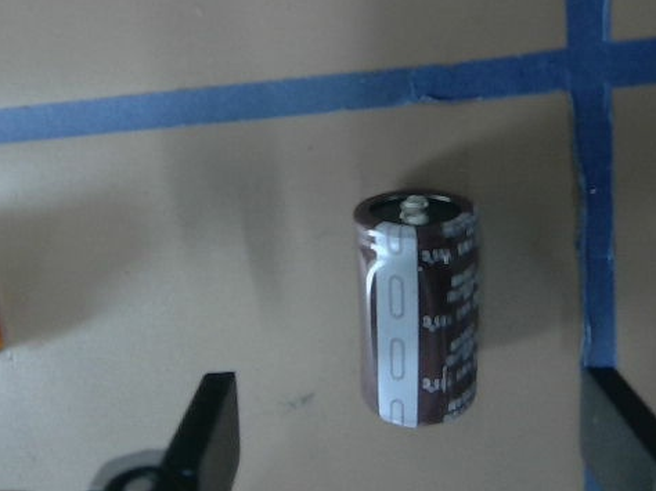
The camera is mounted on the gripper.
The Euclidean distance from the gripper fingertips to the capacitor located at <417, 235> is 4.6 cm.
